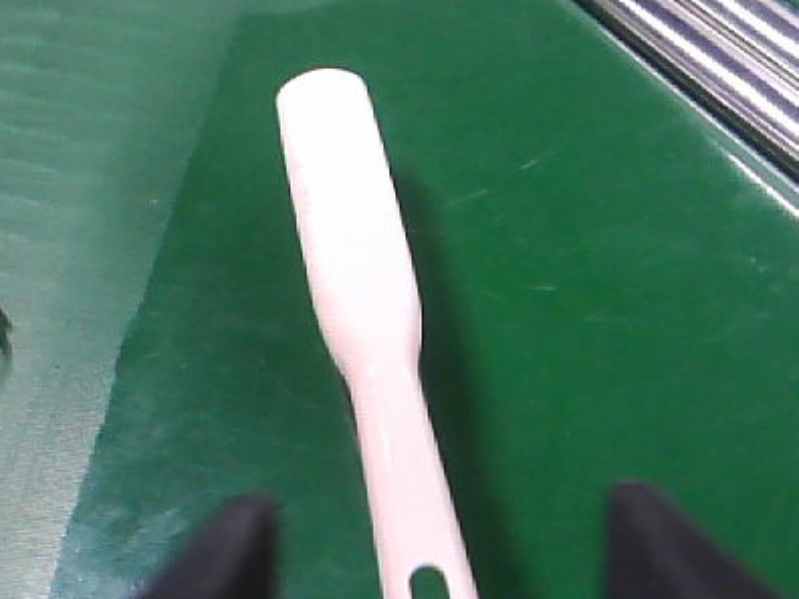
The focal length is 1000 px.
- How far are the fingers' ends from the metal rails? No need to be exact.
- 0.42 metres away.
- sideways move needed to align with the green conveyor? No need to be exact.
- My estimate is 0.09 metres right.
- is it lined up with the broom within 0.04 metres or not
- No
